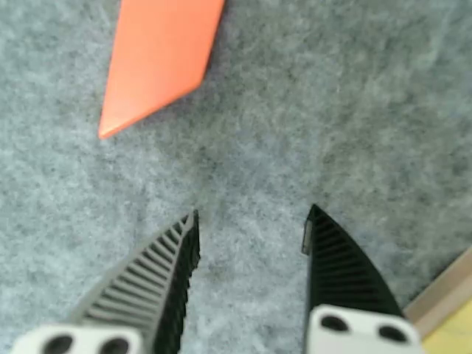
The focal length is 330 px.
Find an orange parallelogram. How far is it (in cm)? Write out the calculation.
Pixel: (164, 37)
Opposite edges: (111, 60), (203, 76)
Size in the image = sqrt((203 - 111)^2 + (76 - 60)^2) = 93 px
True size ≈ 2.5 cm
Depth = focal length * true size / size in the image = 330 * 2.5 / 93 = 8.9 cm
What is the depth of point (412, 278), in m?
0.140
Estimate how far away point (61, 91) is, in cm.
10.5
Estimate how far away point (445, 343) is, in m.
0.143
